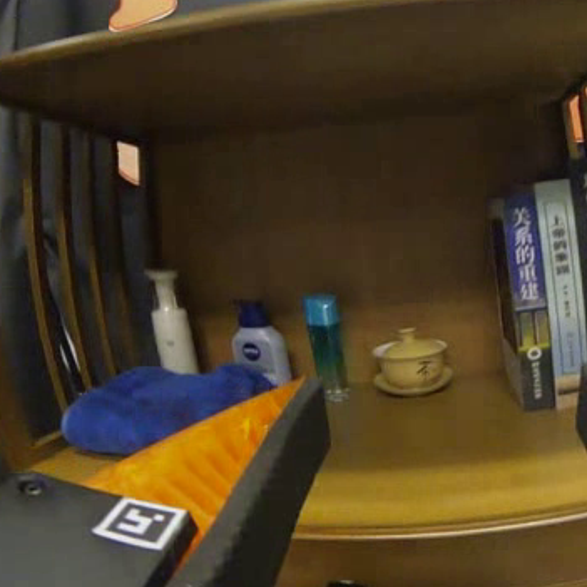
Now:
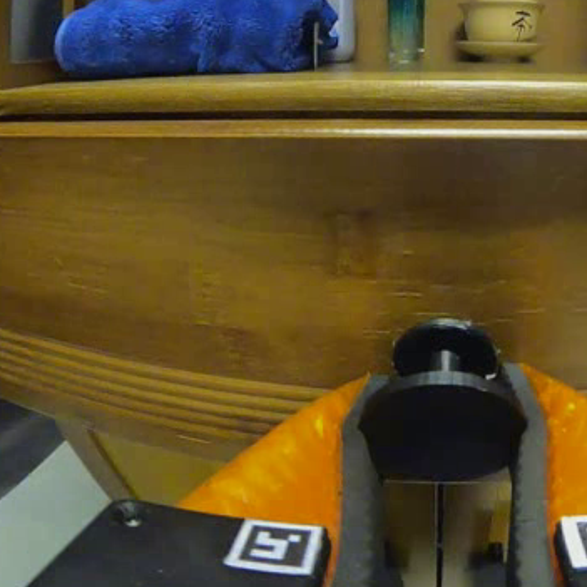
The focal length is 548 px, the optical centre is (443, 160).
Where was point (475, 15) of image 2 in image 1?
[387, 367]
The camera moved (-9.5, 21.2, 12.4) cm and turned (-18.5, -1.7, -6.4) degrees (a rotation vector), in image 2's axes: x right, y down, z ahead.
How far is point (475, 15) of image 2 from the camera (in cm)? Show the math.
Same point in image 1: (387, 367)
Lens distortion: too large to triangulate
Depth by eye ≈ 50.2 cm
